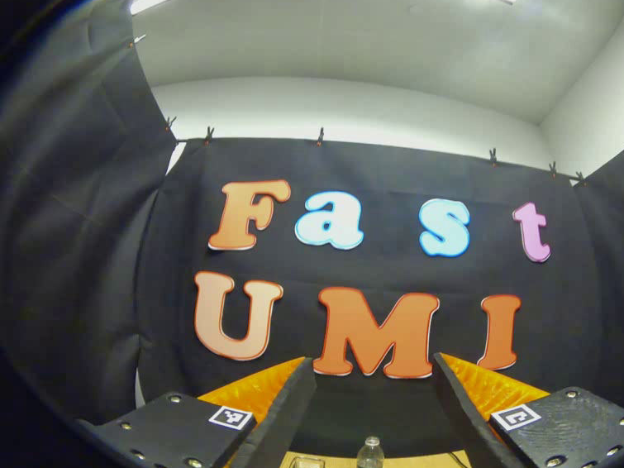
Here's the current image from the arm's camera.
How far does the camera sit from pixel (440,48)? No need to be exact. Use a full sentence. The camera sees pixel (440,48) at a depth of 1.6 metres.
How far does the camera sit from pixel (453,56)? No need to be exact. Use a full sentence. The camera sees pixel (453,56) at a depth of 1.7 metres.
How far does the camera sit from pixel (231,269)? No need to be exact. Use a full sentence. The camera sees pixel (231,269) at a depth of 0.9 metres.
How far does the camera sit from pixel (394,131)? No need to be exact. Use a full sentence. The camera sees pixel (394,131) at a depth of 2.1 metres.
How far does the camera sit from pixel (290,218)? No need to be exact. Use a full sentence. The camera sees pixel (290,218) at a depth of 0.9 metres.
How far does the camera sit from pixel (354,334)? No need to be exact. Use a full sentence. The camera sees pixel (354,334) at a depth of 0.7 metres.
